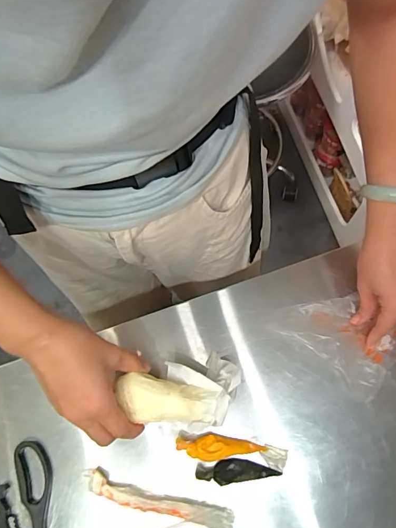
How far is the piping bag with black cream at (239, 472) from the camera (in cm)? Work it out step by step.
Edges: (198, 479), (274, 468)
Actual span: about 8.1 cm
Apparent span = sqrt((274 - 198)^2 + (479 - 468)^2) = 77 px
Focal length: about 400 px
Distance from the camera = focal length * actual span / apparent span = 400 * 8.1 / 77 = 42.1 cm
